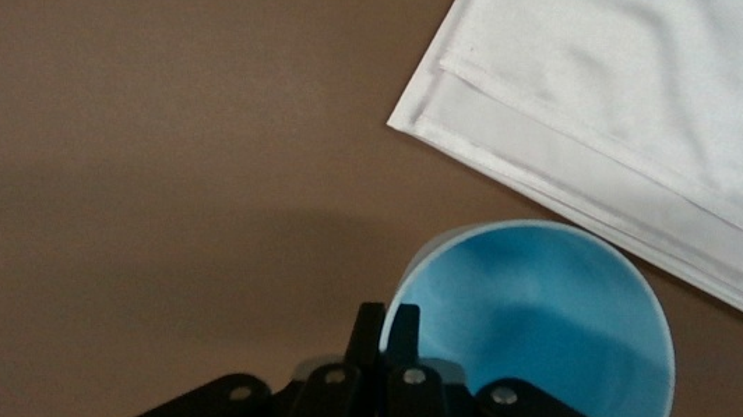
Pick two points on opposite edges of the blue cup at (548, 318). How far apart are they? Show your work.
True size ~ 7.8 cm
Edges: (407, 270), (673, 361)
Apparent size = sqrt((673 - 407)**2 + (361 - 270)**2) = 281 px
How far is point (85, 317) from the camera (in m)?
0.306
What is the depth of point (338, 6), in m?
0.304
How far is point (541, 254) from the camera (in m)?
0.196
